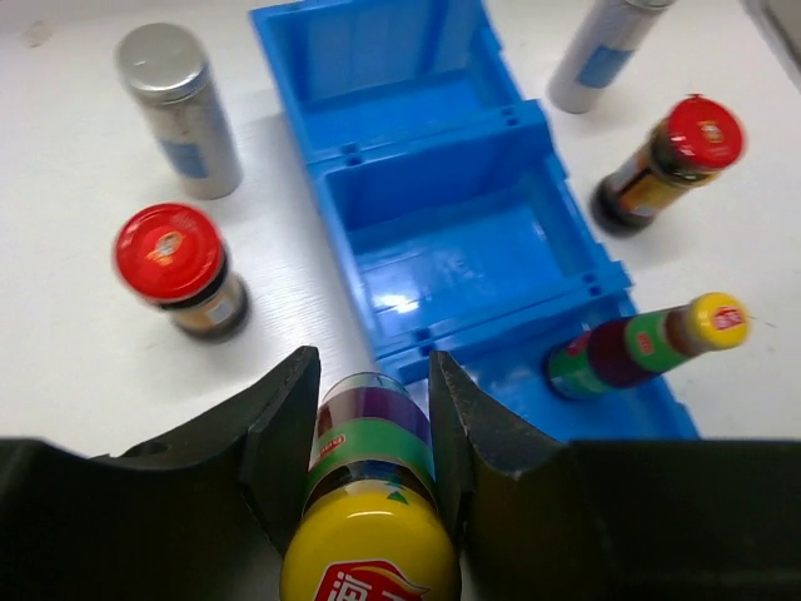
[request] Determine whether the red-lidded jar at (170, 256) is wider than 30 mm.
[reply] yes
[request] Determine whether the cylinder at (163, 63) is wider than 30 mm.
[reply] yes
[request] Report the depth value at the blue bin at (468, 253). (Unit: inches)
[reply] I'd say 18.8 in.
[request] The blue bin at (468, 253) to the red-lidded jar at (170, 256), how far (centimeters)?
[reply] About 27.5 cm.
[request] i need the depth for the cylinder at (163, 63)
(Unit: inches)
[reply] That's 12.9 in.
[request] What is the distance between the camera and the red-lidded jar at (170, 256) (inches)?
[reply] Roughly 12.0 in.
